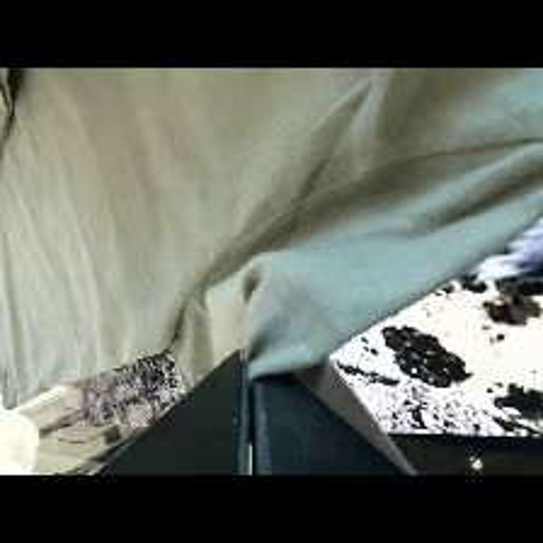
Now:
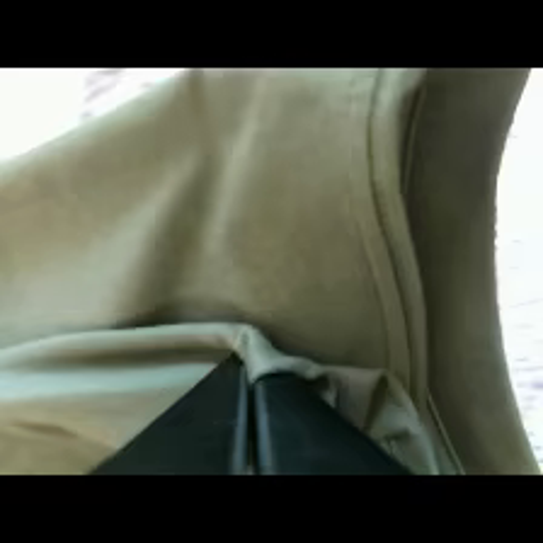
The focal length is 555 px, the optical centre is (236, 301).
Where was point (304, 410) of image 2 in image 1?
on the gripper
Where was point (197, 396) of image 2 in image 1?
on the gripper
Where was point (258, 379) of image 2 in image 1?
on the gripper
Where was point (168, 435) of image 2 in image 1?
on the gripper
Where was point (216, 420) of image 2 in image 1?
on the gripper
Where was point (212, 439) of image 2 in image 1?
on the gripper
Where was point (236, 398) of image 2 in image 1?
on the gripper
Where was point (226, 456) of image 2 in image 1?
on the gripper
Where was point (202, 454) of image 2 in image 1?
on the gripper
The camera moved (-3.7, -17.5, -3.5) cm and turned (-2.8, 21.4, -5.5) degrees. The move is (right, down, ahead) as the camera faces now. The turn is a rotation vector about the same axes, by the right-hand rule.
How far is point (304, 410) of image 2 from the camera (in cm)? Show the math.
In image 1: it moves with the camera, so can't triangulate
Depth ≈ 12.2 cm
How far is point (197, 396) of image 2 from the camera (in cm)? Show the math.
In image 1: it moves with the camera, so can't triangulate
Depth ≈ 12.9 cm
